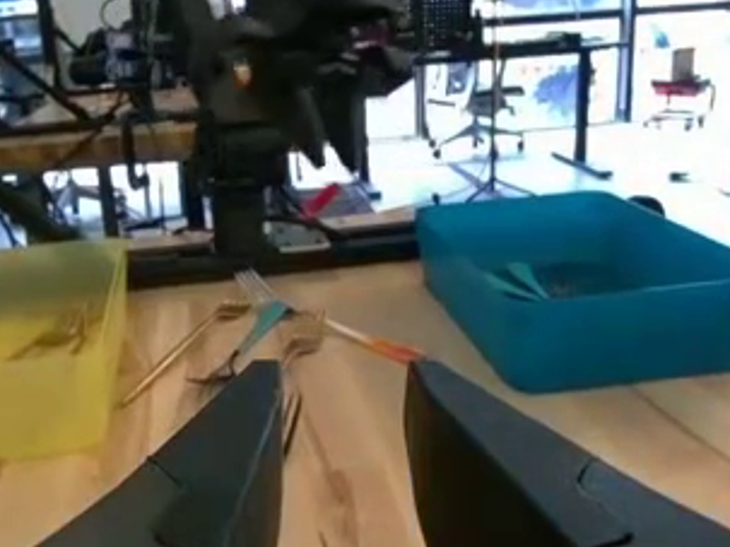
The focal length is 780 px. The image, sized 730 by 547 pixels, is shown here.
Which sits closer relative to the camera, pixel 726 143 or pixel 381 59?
pixel 381 59

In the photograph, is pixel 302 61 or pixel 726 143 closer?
pixel 302 61

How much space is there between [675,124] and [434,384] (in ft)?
14.384

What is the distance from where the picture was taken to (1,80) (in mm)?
2059

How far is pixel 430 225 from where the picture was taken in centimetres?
67.7

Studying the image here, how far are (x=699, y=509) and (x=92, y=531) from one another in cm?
39.9

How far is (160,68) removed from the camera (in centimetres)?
183.8

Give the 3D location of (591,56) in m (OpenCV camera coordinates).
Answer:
(1.098, -1.066, 3.945)

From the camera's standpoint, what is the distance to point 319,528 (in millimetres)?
389

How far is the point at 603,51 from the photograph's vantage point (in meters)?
4.024

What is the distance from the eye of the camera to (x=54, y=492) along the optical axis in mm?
418

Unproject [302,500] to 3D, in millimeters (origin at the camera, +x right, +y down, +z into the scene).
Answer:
(-34, 119, 412)

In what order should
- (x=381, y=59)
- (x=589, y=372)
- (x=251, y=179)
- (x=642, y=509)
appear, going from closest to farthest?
(x=642, y=509) < (x=589, y=372) < (x=381, y=59) < (x=251, y=179)

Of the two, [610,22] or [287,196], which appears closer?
[287,196]

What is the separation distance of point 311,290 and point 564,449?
636 mm

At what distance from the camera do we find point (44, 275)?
0.651 metres

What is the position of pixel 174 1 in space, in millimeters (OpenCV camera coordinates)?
(-192, -273, 768)

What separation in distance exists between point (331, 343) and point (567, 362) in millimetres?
179

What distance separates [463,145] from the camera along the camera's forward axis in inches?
160.93

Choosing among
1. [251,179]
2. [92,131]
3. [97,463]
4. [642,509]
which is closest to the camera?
[642,509]

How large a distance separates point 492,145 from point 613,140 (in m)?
0.725

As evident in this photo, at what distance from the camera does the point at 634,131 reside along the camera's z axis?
4179 mm

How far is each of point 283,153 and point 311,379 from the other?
0.266 m
